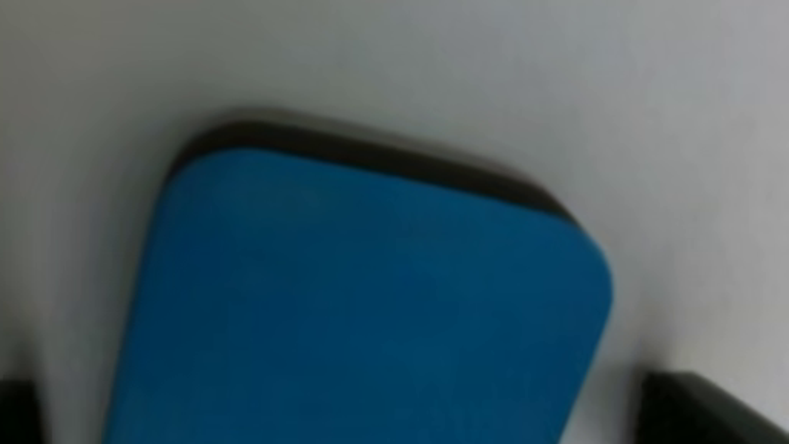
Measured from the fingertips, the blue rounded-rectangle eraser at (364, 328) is 0.022 m away.
